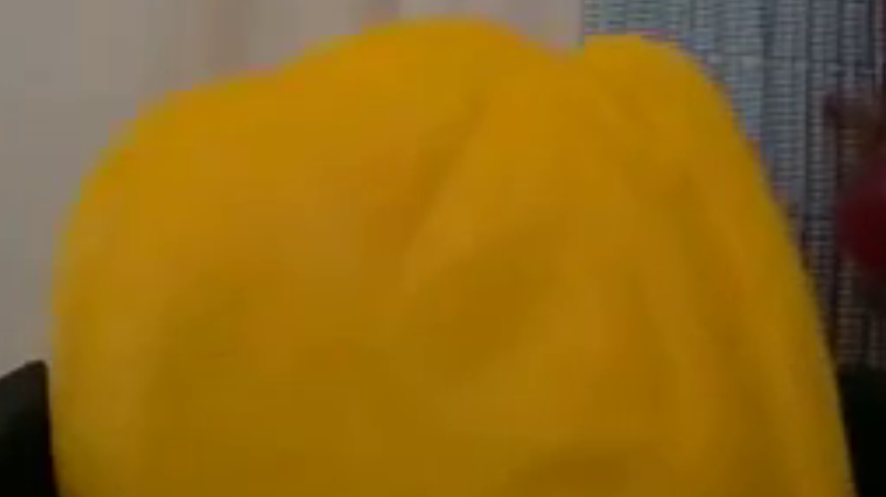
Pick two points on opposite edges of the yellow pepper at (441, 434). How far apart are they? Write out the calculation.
Actual span ≈ 5.9 cm
Edge pixels: (54, 434), (838, 434)
Span in the image = 838 - 54 = 784 px
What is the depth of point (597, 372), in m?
0.078
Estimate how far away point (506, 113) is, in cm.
8.3
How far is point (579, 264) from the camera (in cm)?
7.9
